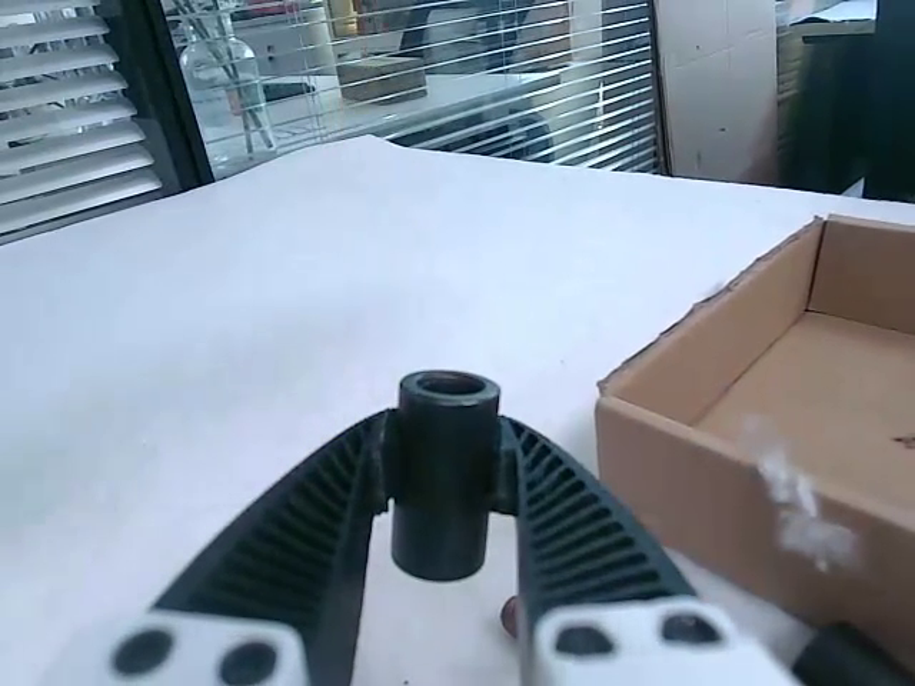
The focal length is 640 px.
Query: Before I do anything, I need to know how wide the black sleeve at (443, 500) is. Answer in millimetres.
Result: That'd be about 20 millimetres.
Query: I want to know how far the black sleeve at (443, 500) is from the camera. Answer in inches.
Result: Approximately 4.4 inches.
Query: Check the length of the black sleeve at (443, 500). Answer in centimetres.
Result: 3.8 centimetres, roughly.
